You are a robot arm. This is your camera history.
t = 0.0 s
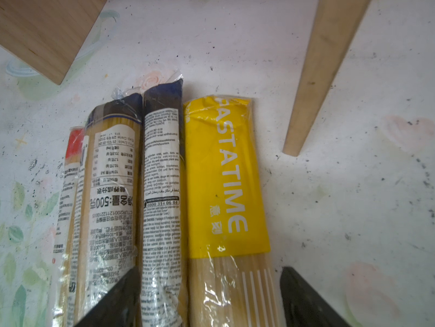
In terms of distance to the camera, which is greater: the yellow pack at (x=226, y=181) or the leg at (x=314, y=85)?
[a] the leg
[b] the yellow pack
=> b
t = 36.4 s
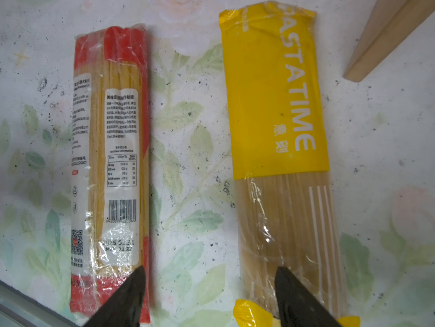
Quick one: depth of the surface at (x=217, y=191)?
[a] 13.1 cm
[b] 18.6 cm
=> b
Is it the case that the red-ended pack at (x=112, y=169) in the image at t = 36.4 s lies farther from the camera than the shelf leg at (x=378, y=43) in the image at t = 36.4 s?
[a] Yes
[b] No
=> a
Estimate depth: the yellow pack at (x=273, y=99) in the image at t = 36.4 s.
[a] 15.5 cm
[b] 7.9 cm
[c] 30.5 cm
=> a
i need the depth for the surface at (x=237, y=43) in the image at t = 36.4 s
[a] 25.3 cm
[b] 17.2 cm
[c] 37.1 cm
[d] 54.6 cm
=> b
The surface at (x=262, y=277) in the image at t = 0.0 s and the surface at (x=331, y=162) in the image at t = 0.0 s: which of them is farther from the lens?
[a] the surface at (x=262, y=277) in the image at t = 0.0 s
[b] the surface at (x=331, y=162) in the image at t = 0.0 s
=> b
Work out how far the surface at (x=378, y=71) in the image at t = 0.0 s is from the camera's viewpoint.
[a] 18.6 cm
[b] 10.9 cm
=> a
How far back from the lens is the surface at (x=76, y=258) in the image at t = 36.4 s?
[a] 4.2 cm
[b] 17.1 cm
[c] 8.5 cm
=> b
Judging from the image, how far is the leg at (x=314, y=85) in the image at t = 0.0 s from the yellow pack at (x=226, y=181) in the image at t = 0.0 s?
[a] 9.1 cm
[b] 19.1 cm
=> a
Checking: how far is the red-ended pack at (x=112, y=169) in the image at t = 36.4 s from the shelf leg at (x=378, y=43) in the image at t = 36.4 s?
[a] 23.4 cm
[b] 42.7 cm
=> a
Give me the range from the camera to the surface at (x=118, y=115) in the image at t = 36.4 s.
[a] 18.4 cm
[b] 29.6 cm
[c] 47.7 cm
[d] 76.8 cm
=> a
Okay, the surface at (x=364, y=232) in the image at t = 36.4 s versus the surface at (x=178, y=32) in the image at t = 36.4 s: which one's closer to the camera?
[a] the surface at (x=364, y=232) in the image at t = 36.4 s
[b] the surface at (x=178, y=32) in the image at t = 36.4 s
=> a
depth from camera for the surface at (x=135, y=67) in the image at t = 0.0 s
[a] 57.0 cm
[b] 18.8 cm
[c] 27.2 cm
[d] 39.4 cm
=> c
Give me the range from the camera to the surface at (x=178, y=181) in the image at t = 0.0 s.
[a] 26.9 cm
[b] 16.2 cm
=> b
